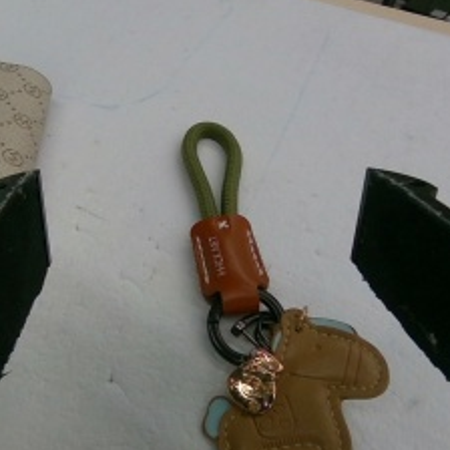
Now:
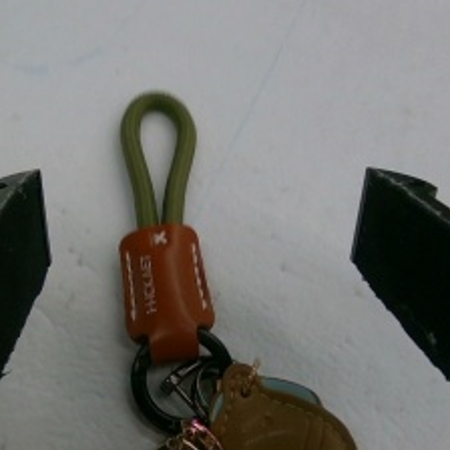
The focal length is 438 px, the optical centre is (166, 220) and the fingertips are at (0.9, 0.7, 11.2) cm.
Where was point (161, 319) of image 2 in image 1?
[229, 282]
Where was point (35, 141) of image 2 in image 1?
[113, 159]
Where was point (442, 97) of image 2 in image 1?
[439, 127]
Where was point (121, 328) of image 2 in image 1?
[194, 293]
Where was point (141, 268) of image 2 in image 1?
[210, 245]
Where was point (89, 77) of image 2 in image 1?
[152, 112]
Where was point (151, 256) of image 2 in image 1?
[217, 236]
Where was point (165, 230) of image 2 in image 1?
[226, 219]
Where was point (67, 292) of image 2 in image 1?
[150, 268]
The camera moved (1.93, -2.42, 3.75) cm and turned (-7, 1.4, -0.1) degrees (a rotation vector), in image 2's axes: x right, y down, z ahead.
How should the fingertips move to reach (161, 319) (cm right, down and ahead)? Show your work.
In image 1: (229, 282)
Lens distortion: small
Corrected for the turn = (229, 282) rotated by (7, -1.4, 0.1) degrees = (217, 228)
Parallax in y = 228 − 319 = -91 px
Pixels from centre = 228 − 220 = 8 px
Depth = (focal length × move down − pixels from centre × move ahead) / parallax = (438 × (-2.42) − 8 × 3.75) / (-91) = (-1059.96 − 30) / (-91) = -1089.96 / (-91) = 12.0 cm
Right of the camera = (x − centre x) × depth / focal length = (161 − 166) × 12.0 / 438 = -0.1 cm
Down from the camera = (y − centre y) × depth / focal length = (319 − 220) × 12.0 / 438 = 2.7 cm
Offset = (right, down, depth) − fingertips = (-0.1, 2.7, 12.0) − (0.9, 0.7, 11.2) = (-1.0, 2.0, 0.8) cm
If I closed now, would that point be between the fingertips? no
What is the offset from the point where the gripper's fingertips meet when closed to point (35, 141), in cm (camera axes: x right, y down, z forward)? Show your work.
In image 1: (113, 159)
Lens distortion: small
Corrected for the turn = (113, 159) rotated by (7, -1.4, 0.1) degrees = (101, 103)
Parallax in x = 101 − 35 = 66 px
Pixels from centre = 101 − 166 = -65 px
Depth = (focal length × move right − pixels from centre × move ahead) / parallax = (438 × 1.93 − (-65) × 3.75) / 66 = (845.34 − (-243.75)) / 66 = 1089.09 / 66 = 16.5 cm
Right of the camera = (x − centre x) × depth / focal length = (35 − 166) × 16.5 / 438 = -4.9 cm
Down from the camera = (y − centre y) × depth / focal length = (141 − 220) × 16.5 / 438 = -3.0 cm
Offset = (right, down, depth) − fingertips = (-4.9, -3.0, 16.5) − (0.9, 0.7, 11.2) = (-5.8, -3.7, 5.3) cm
If I closed now, would that point be between the fingertips? no
